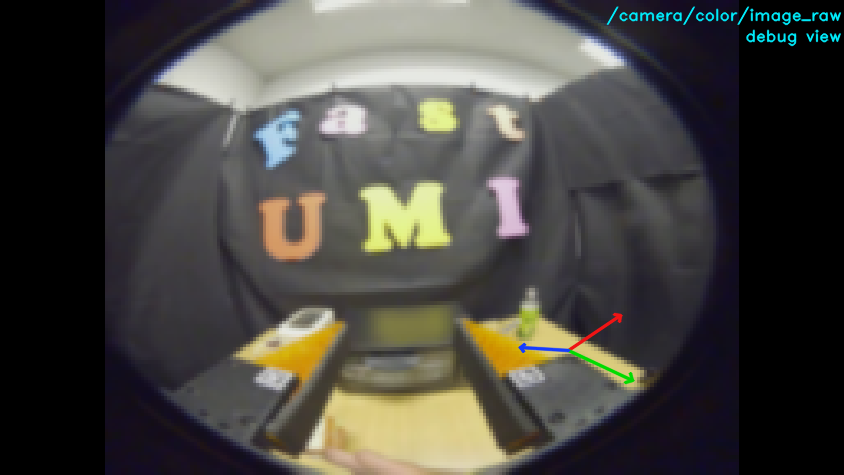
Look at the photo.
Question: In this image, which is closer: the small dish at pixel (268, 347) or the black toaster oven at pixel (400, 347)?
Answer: the black toaster oven

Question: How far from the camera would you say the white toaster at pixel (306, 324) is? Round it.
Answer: 20 inches

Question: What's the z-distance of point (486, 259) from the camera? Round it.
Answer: 34 inches

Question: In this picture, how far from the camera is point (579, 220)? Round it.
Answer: 37 inches

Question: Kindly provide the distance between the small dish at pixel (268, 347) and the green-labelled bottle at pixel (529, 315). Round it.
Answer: 34 inches

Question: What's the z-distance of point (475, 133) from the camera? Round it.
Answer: 37 inches

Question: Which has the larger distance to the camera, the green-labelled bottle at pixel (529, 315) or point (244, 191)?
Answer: point (244, 191)

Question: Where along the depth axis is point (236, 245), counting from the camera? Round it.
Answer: 27 inches

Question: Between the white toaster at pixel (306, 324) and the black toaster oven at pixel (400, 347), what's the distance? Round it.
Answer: 13 inches

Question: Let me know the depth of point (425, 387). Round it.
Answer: 14 inches

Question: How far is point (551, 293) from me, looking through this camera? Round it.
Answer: 36 inches

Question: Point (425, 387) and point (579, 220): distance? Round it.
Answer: 45 inches

